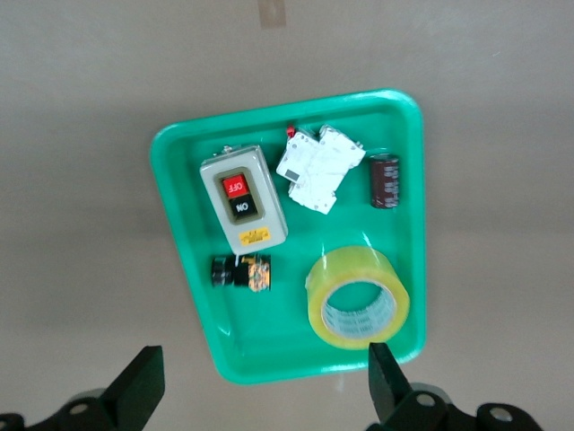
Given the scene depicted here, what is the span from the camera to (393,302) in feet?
1.26

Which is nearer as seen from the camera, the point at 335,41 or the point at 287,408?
the point at 335,41

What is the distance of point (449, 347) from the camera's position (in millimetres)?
465

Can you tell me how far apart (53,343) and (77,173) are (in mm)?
249

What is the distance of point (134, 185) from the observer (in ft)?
1.23

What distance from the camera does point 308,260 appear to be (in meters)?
0.41

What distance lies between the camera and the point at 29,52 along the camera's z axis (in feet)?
1.07

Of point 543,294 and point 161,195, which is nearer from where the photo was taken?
point 161,195

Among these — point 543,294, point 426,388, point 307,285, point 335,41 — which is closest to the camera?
point 335,41

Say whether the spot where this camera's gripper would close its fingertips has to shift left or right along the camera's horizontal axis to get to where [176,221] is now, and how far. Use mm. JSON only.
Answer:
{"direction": "left", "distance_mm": 107}

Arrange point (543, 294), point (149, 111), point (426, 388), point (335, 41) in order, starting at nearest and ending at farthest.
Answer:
point (335, 41), point (149, 111), point (543, 294), point (426, 388)

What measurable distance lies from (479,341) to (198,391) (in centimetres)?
39.5

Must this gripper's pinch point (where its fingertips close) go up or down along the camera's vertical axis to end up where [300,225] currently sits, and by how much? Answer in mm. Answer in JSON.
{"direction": "up", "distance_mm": 55}

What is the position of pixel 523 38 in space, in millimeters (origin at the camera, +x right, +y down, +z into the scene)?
(218, -169, 321)

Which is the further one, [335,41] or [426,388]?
[426,388]

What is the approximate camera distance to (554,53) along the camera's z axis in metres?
0.33

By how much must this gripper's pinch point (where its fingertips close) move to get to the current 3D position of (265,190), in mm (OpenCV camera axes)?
(-13, -89, 162)

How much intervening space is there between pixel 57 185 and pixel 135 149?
0.10m

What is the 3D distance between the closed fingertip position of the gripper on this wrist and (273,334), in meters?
0.30

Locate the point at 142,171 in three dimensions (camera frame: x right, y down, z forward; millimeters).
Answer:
(-158, -52, 370)

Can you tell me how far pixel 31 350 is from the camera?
464 millimetres

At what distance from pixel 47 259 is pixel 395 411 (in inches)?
17.51

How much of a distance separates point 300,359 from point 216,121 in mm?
314

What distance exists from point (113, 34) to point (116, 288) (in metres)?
0.28

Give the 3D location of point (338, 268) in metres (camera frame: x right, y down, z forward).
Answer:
(0.052, 0.053, 0.374)

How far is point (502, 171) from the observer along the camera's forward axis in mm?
371

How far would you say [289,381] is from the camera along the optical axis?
1.601ft
